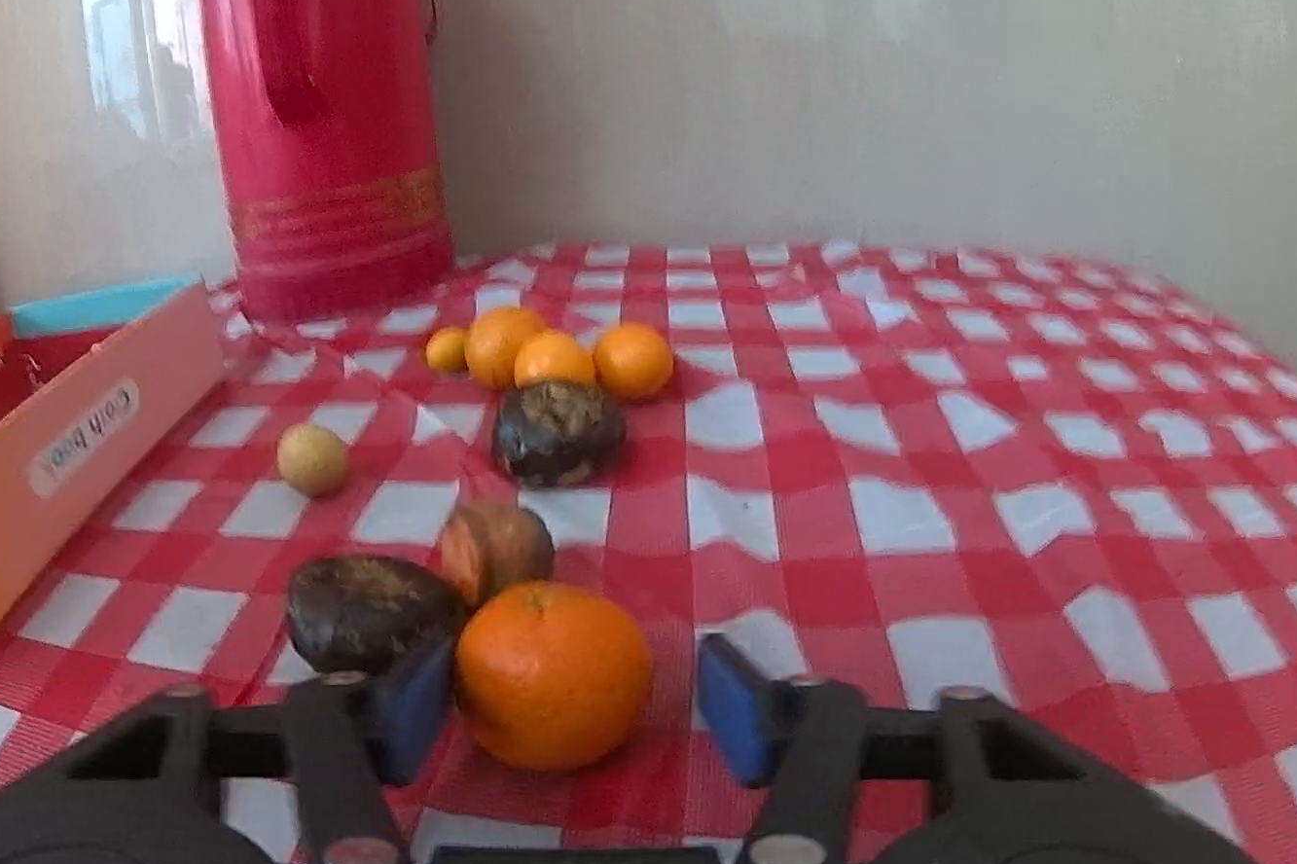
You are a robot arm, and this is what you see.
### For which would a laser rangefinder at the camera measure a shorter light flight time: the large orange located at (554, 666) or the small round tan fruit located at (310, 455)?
the large orange

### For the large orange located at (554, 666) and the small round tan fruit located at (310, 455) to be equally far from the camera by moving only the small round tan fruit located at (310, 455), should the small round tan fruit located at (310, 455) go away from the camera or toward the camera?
toward the camera

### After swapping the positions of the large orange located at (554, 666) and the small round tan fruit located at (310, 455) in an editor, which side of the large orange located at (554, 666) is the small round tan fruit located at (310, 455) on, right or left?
right

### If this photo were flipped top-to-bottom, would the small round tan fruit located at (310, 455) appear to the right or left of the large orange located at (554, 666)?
left

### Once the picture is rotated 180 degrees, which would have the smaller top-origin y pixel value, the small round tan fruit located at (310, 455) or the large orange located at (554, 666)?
the large orange

